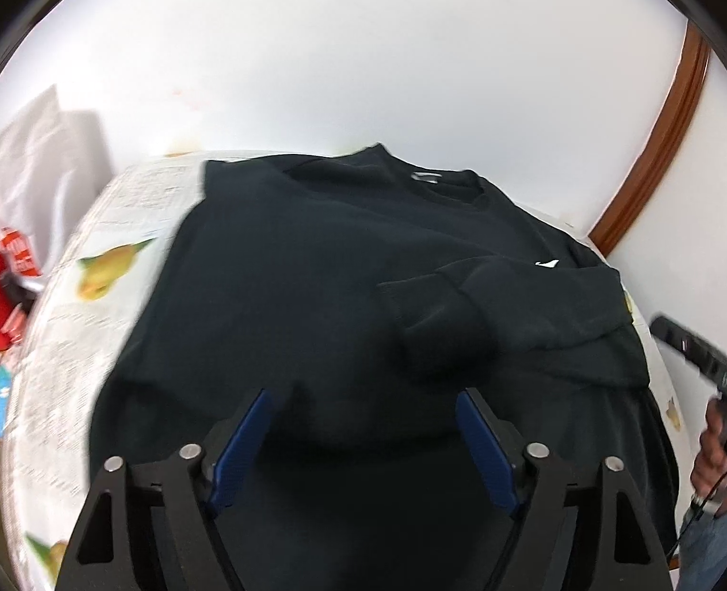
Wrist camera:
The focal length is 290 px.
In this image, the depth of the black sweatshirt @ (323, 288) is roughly 19.2 centimeters.
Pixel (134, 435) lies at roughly 10.7 centimeters from the camera.
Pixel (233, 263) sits 17.3 centimeters from the camera.
